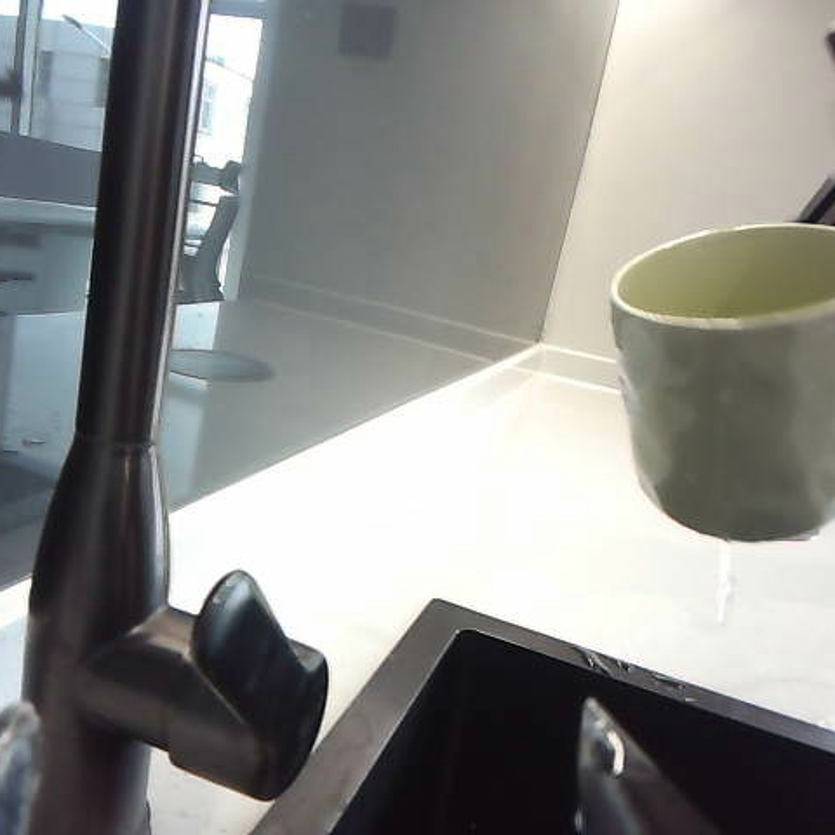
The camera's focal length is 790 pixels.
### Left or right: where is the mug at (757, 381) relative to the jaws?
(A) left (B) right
(B)

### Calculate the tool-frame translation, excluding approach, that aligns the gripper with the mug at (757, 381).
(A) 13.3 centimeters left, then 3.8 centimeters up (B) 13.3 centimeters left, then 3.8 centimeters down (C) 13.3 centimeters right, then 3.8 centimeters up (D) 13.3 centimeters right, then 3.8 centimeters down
(D)

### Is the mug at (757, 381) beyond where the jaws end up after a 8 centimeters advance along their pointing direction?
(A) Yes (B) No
(A)

